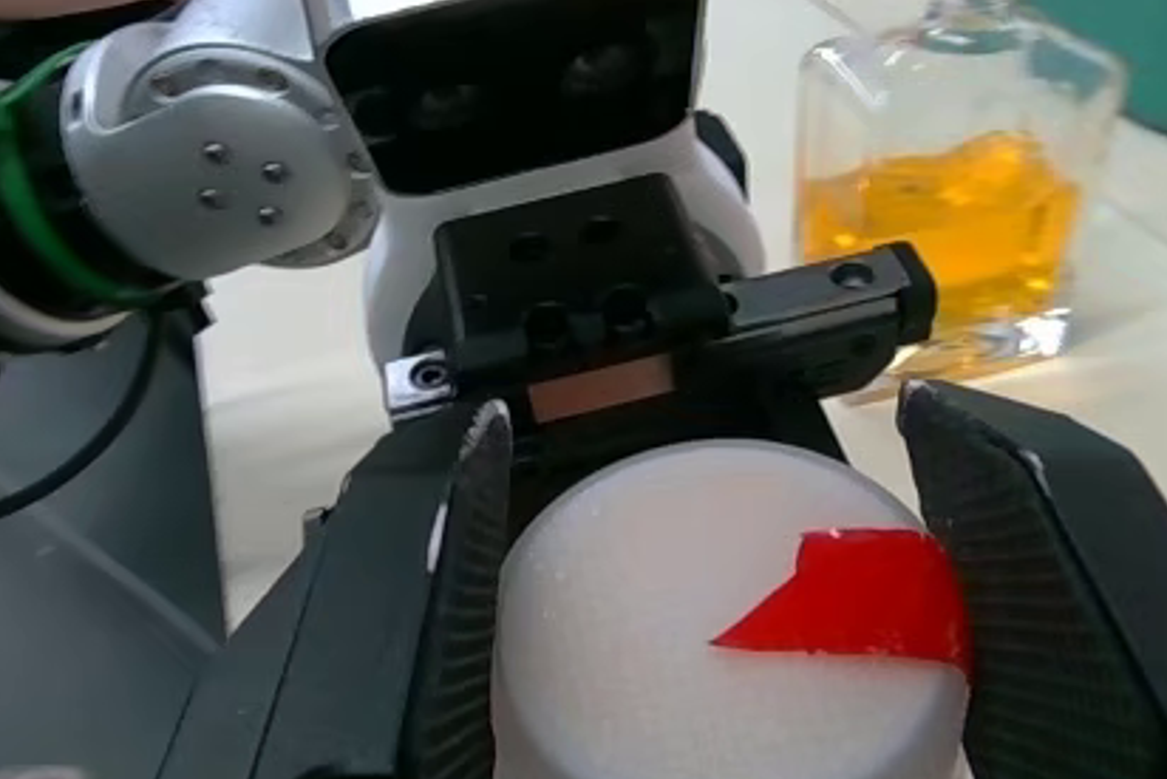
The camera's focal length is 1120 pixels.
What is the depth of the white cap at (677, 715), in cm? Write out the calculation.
Physical size ≈ 3.4 cm
Endpoints: (494, 715), (961, 715)
Apparent size = 961 - 494 = 467 px
Distance = focal length * physical size / apparent size = 1120 * 3.4 / 467 = 8.2 cm
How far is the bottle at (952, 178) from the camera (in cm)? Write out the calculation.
Physical size ≈ 9.4 cm
Endpoints: (797, 178), (1091, 178)
Apparent size = 1091 - 797 = 294 px
Distance = focal length * physical size / apparent size = 1120 * 9.4 / 294 = 35.8 cm
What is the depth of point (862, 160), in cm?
34.7
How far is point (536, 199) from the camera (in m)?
0.145
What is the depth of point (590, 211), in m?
0.144
